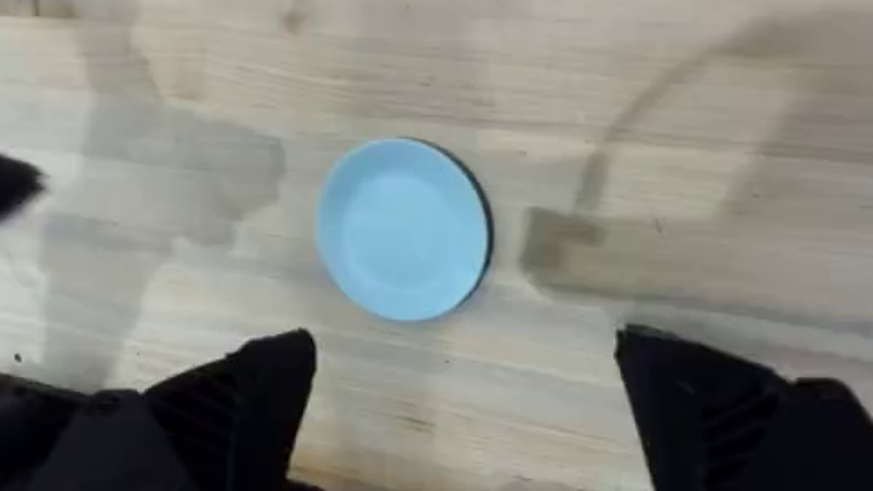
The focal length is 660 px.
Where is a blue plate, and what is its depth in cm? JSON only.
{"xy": [403, 230], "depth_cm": 41.2}
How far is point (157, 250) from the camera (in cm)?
47.9
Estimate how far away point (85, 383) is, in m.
0.539
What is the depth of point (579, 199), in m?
0.377
